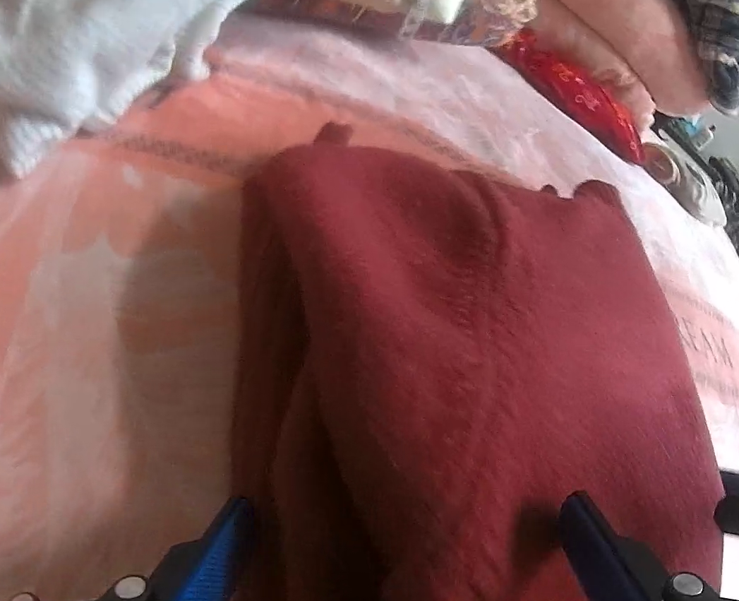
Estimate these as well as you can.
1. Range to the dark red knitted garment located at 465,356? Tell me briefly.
The camera is 124mm from the dark red knitted garment located at 465,356.
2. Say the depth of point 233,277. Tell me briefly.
Depth: 180mm.
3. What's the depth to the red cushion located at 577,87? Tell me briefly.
Roughly 560mm.
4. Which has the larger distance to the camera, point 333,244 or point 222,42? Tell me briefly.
point 222,42
